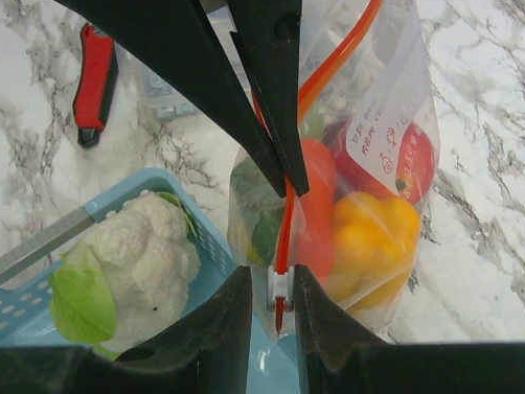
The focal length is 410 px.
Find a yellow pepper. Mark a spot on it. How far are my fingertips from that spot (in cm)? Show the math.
Where the fingertips would meet: pixel (272, 275), depth ≈ 14.9 cm
Yellow pepper: pixel (375, 233), depth ≈ 24.3 cm
Forward = object depth − fingertip depth = 24.3 − 14.9 = 9.4 cm
Right of the fingertips ≈ 5.7 cm
Down from the fingertips ≈ -1.2 cm
Distance = √(forward² + right² + down²) = √(9.4² + 5.7² + (-1.2)²) = 11.1 cm
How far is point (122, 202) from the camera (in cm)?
30.8
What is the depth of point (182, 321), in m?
0.094
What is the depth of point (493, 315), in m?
0.382
